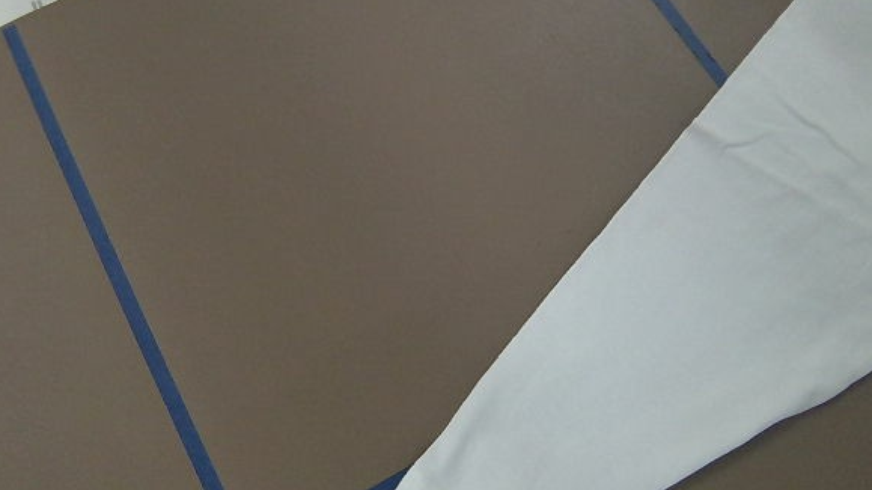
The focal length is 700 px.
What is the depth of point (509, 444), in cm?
39.8
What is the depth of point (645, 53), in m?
0.47
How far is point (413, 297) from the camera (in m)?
0.43
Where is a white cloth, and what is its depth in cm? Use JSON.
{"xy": [743, 290], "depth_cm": 42.1}
